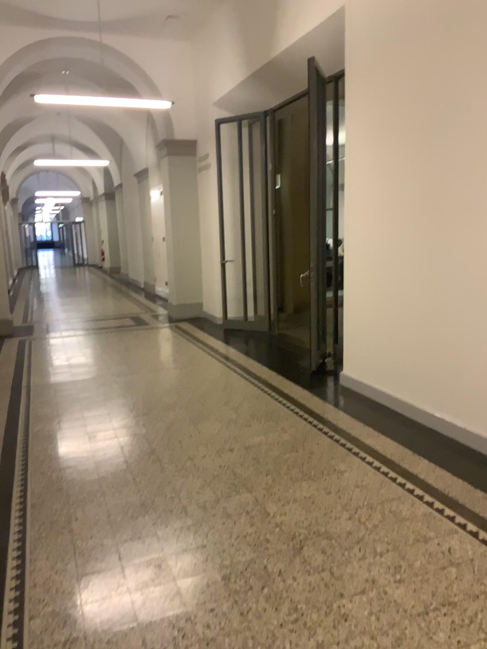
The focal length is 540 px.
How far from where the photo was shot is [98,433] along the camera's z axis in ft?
13.3

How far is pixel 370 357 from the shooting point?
15.8 feet

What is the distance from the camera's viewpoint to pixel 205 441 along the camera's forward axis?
152 inches

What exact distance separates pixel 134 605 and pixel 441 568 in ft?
4.41

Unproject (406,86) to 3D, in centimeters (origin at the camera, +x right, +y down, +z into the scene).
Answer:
(121, -172, 400)

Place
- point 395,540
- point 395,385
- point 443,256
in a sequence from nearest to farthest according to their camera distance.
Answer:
point 395,540, point 443,256, point 395,385

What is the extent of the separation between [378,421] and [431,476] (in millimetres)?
970

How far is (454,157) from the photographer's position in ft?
11.8

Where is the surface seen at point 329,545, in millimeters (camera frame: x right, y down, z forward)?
(419, 1094, 2586)

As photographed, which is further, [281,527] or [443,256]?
[443,256]

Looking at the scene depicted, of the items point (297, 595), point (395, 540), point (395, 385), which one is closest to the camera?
point (297, 595)

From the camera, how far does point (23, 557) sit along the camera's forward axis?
2557 millimetres

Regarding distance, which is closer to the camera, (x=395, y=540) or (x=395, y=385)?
(x=395, y=540)

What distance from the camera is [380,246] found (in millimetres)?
4512

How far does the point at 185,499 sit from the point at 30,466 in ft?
3.87

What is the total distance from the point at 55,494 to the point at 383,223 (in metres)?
3.17

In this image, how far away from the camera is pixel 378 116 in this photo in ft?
14.3

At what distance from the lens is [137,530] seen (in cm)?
276

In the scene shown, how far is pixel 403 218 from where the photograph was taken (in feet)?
13.7

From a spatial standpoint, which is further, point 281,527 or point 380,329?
point 380,329

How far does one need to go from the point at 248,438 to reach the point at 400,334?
4.90ft

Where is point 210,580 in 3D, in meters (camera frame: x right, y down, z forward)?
(-0.14, 1.15, 2.35)

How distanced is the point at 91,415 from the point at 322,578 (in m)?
2.63
